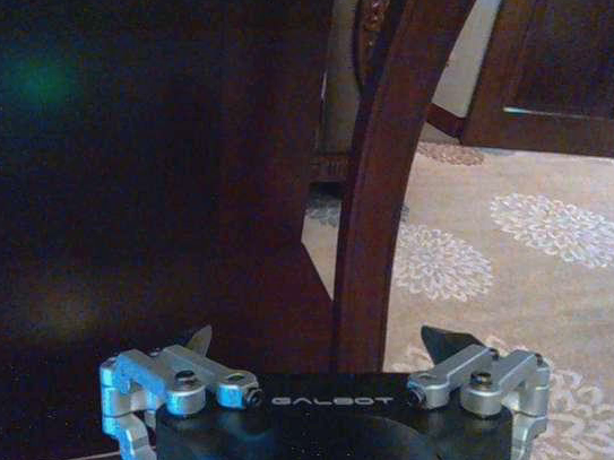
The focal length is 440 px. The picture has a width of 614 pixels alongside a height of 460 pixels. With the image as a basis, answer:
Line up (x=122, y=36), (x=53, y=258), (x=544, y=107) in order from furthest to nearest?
(x=544, y=107) → (x=53, y=258) → (x=122, y=36)

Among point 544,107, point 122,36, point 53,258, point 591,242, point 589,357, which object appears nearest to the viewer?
point 122,36

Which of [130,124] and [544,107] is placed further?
[544,107]

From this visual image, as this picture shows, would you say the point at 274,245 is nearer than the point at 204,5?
No

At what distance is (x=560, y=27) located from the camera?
166.5 cm

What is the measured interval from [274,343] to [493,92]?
1511 millimetres

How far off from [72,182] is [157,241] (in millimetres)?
177

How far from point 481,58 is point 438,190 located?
67.9 centimetres

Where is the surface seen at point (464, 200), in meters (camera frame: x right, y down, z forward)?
(0.495, -0.092, 1.405)

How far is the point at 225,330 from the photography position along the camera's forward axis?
72.8 centimetres

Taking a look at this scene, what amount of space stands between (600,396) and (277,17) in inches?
33.44

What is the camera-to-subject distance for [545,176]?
1.666 meters

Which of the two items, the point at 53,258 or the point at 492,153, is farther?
the point at 492,153

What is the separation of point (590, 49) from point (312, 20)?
1528 mm

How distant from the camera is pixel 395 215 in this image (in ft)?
1.662

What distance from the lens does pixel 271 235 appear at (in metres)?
0.926

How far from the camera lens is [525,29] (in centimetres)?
165.7

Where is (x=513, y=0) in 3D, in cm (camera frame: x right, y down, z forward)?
(74.6, -82.9, 160.7)

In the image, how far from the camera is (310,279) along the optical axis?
87.6cm

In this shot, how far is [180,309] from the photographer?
74.0 centimetres

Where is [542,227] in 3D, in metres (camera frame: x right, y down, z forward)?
(0.693, -0.006, 1.315)

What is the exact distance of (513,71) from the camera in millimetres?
1742

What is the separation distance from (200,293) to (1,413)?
331mm
